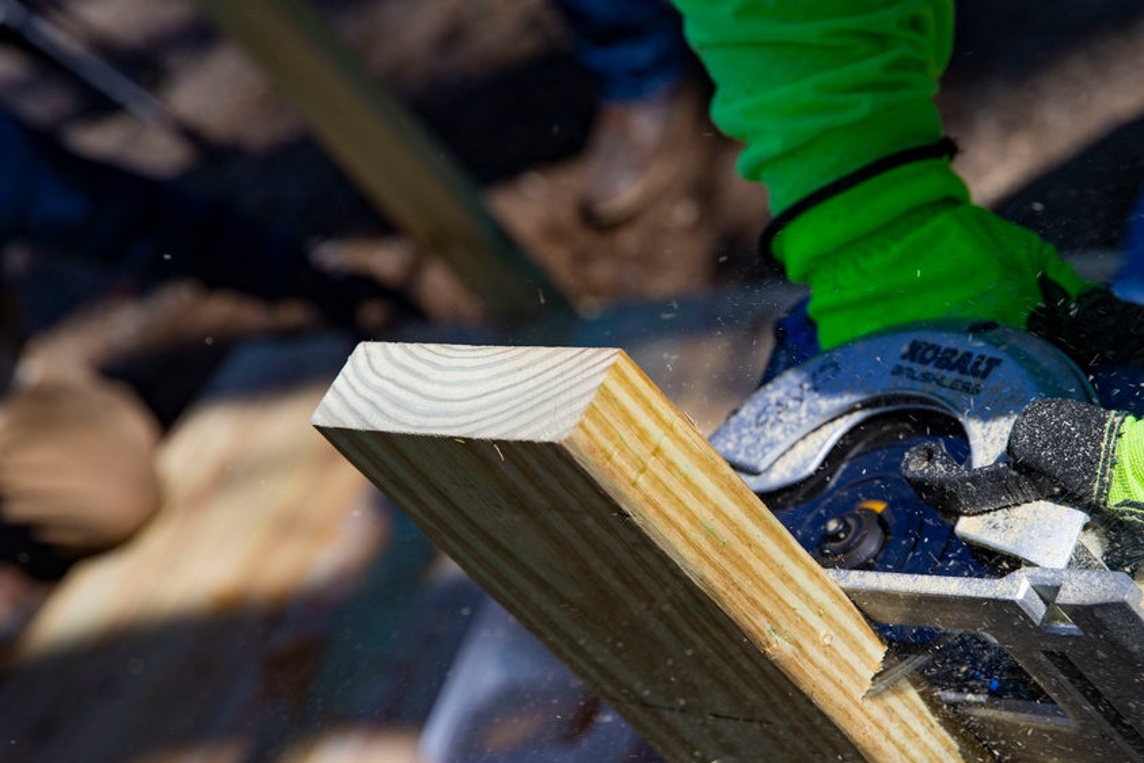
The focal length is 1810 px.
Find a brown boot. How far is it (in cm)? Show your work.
Pixel: (638, 152)
Edge pixels: (585, 220), (692, 86)
Size in pixels = √((692 - 585)² + (220 - 86)²) = 171 px
Physical size ≈ 19.0 cm
Distance = focal length · physical size / size in pixels = 1810 · 19.0 / 171 = 201.1 cm
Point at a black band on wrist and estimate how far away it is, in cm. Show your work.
Pixel: (848, 183)
Edge pixels: (759, 238), (946, 136)
Size in pixels = √((946 - 759)² + (238 - 136)²) = 213 px
Physical size ≈ 12.0 cm
Distance = focal length · physical size / size in pixels = 1810 · 12.0 / 213 = 102.0 cm
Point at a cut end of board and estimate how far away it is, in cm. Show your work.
Pixel: (466, 391)
Edge pixels: (327, 394), (601, 383)
Size in pixels = √((601 - 327)² + (394 - 383)²) = 274 px
Physical size ≈ 11.2 cm
Distance = focal length · physical size / size in pixels = 1810 · 11.2 / 274 = 74.0 cm
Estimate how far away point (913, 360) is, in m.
0.900
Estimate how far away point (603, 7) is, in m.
1.874
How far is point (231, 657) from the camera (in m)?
1.445
